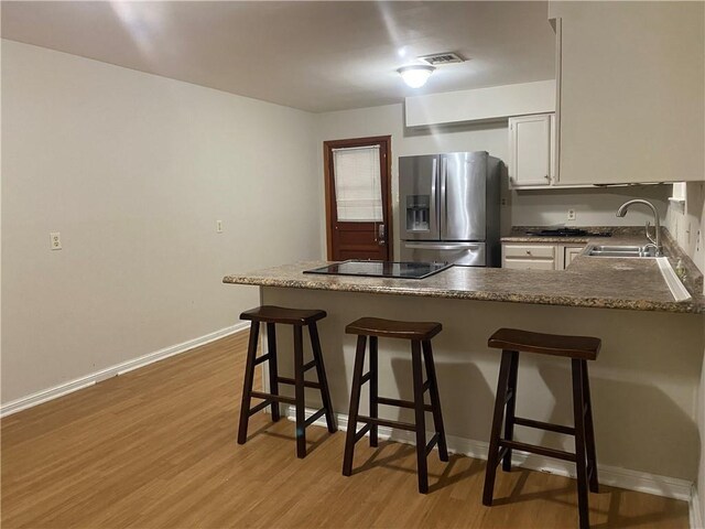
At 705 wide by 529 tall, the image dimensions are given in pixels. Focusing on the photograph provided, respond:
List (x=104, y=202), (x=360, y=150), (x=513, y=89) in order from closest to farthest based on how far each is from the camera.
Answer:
(x=104, y=202), (x=513, y=89), (x=360, y=150)

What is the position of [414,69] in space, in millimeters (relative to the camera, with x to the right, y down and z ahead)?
(479, -1498, 4137)

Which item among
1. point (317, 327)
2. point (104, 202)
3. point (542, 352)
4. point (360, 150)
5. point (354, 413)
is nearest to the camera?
point (542, 352)

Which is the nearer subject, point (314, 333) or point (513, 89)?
point (314, 333)

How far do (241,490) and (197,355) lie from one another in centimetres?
228

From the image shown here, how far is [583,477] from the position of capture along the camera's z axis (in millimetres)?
1998

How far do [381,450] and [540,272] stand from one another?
47.5 inches

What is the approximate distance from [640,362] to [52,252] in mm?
3529

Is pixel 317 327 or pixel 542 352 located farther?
pixel 317 327

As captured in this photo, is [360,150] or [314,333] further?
[360,150]

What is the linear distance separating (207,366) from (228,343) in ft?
2.15

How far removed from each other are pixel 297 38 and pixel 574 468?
113 inches

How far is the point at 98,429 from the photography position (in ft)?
10.2

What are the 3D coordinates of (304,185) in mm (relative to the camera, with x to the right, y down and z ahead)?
(-563, -925, 6309)

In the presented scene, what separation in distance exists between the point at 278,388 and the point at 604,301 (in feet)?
6.21

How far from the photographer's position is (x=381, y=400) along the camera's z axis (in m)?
2.62

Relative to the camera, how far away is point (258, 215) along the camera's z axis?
5547mm

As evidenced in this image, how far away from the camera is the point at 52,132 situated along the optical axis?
141 inches

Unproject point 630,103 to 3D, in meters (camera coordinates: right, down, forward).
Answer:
(1.03, -0.60, 1.98)

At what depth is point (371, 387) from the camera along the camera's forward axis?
265 centimetres

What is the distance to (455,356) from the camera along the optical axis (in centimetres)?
266

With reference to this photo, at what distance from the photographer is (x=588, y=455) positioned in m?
2.21

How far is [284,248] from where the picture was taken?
5969 mm
